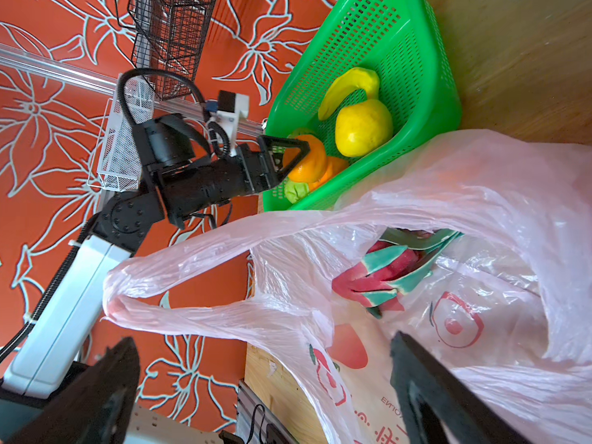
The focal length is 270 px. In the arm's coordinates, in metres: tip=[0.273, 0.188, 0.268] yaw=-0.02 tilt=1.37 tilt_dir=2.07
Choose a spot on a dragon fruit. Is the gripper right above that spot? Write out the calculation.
Dragon fruit: pixel (388, 271)
Spot straight below the gripper: (558, 353)
Gap right in the image: about -0.120 m
Gap up in the image: about 0.078 m
Image right, in the arm's axes = (cos(yaw), sin(yaw)) = (cos(-0.02), sin(-0.02)) = (1.000, -0.020)
Image up, in the arm's axes = (-sin(yaw), cos(yaw)) = (0.020, 1.000)
Move = gap right * image right + gap up * image up = -0.120 * (1.000, -0.020) + 0.078 * (0.020, 1.000) = (-0.118, 0.080) m
Target = tip + move = (0.273, 0.188) + (-0.118, 0.080) = (0.155, 0.268) m
Length of the move = sqrt((-0.118)^2 + 0.080^2) = 0.143 m
Lined up (within 0.02 m)? 0.143 >= 0.02, so no
